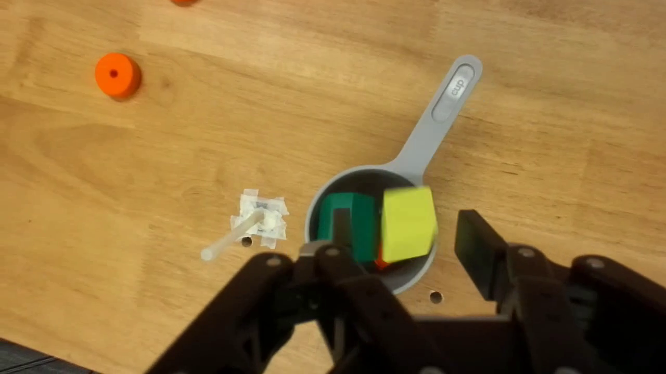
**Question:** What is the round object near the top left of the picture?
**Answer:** An orange disc with a central hole

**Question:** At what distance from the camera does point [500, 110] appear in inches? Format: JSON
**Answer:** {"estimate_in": 11}

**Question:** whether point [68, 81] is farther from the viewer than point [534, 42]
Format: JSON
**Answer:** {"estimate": true}

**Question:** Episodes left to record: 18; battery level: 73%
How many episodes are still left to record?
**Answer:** There are 18 episodes left to record.

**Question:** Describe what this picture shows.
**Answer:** A black robotic gripper is positioned over a grey measuring cup with colored blocks inside, on a wooden surface.

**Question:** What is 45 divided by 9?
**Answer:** Five

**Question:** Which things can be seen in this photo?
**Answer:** A grey measuring cup holding colored blocks, orange round pieces, a thin white stick taped to a wooden surface, and black gripper parts.

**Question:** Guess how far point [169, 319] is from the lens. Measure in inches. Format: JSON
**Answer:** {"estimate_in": 13}

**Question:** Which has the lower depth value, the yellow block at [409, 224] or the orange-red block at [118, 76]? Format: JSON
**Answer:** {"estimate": "yellow block"}

